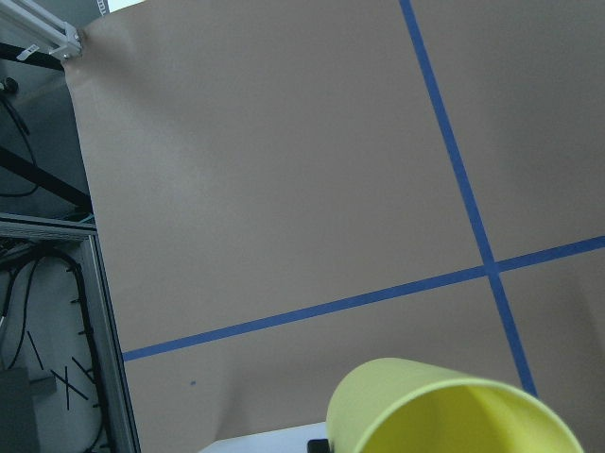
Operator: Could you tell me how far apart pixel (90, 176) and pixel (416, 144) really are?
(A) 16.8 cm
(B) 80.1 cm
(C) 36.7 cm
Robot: (C)
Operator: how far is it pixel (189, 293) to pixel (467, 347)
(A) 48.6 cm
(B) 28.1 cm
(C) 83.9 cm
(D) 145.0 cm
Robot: (B)
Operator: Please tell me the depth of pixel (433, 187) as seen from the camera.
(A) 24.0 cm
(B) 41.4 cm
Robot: (B)
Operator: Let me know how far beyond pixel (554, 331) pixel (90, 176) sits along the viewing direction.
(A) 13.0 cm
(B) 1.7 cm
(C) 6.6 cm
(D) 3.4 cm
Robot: (A)
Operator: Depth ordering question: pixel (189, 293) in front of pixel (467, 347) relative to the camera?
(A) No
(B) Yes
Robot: (A)
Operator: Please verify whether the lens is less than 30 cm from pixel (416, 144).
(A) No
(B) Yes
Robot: (A)
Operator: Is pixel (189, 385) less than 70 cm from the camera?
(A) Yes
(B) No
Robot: (A)
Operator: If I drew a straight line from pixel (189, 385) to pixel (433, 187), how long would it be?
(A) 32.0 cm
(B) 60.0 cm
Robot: (A)
